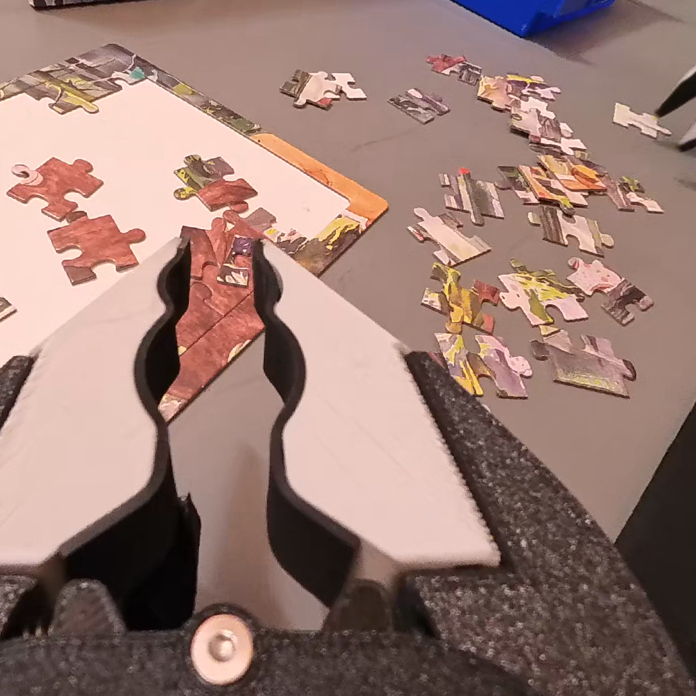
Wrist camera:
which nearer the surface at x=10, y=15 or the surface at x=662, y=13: The surface at x=10, y=15.
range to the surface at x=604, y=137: 41.9 cm.
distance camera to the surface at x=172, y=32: 34.9 cm.
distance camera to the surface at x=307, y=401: 8.6 cm.
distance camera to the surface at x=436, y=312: 26.7 cm.
